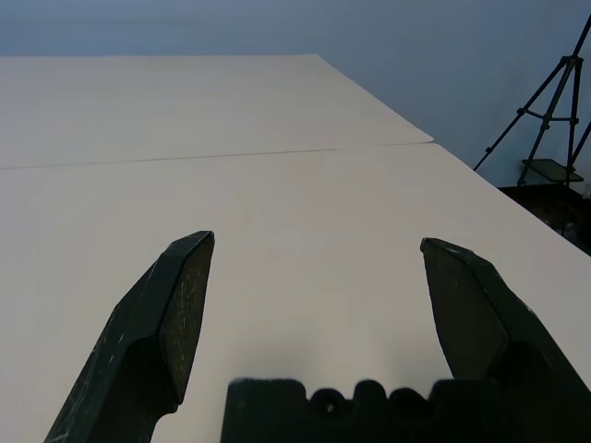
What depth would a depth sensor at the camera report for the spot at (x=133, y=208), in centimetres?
30.5

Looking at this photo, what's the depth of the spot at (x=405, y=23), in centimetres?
118.9

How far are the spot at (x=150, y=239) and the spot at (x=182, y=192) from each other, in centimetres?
7.0

